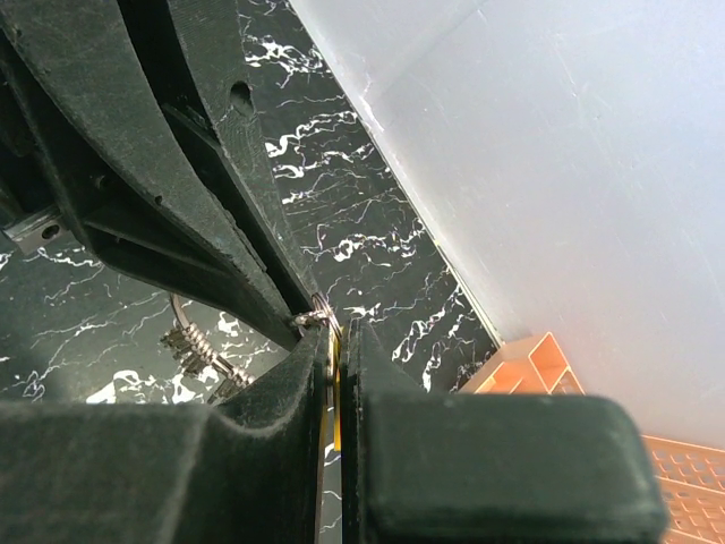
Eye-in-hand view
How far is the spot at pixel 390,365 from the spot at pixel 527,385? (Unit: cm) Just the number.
61.8
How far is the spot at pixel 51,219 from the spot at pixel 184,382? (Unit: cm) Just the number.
32.9
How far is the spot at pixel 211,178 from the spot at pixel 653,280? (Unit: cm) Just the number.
63.2
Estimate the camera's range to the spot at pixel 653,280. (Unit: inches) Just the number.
23.4
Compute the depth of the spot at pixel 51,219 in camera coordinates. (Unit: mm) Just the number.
143
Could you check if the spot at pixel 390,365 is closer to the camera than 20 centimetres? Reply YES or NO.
YES.
